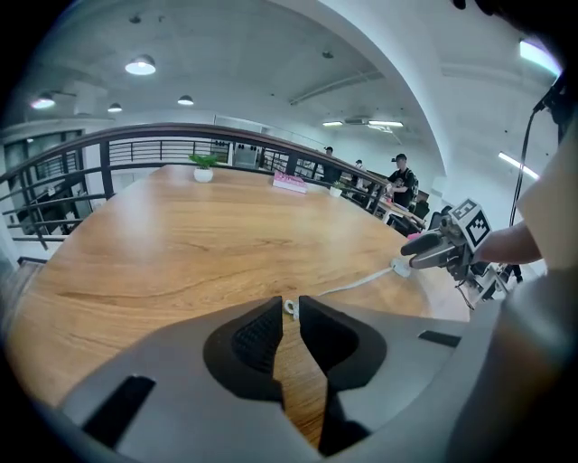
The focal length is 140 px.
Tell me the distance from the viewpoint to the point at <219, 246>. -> Around 0.191 m
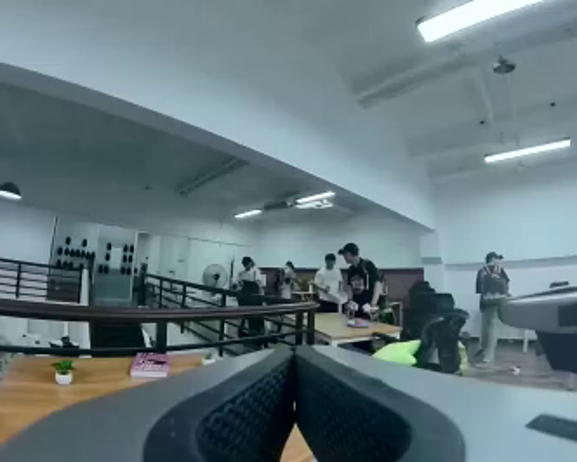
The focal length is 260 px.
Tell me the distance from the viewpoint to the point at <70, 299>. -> Around 5.417 m
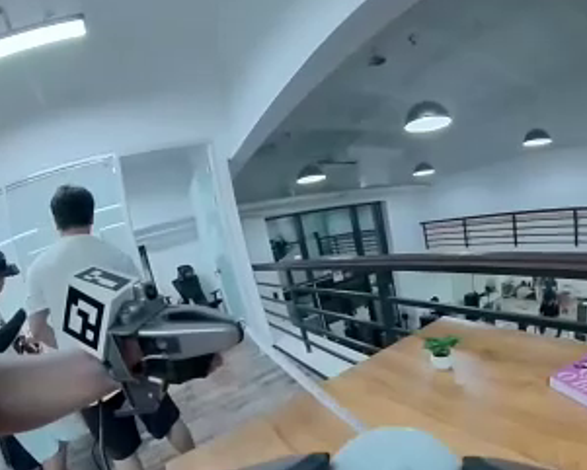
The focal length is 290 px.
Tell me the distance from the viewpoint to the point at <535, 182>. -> Around 4.987 m
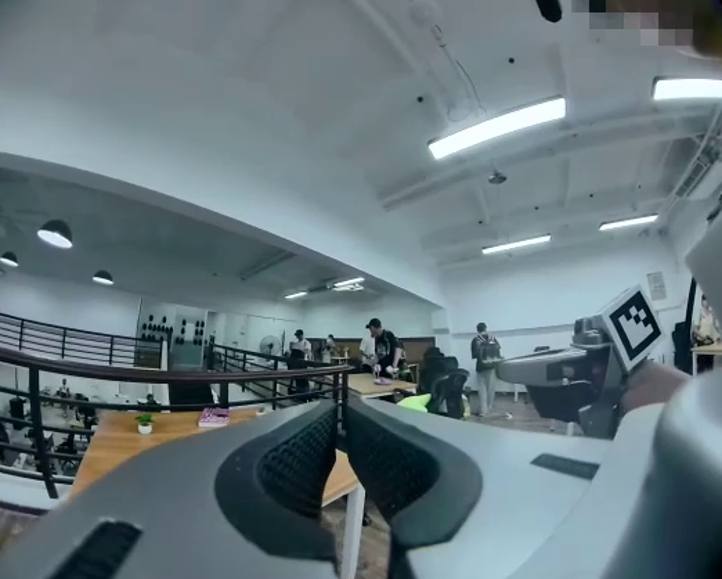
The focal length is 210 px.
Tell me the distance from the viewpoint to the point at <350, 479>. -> Around 0.584 m
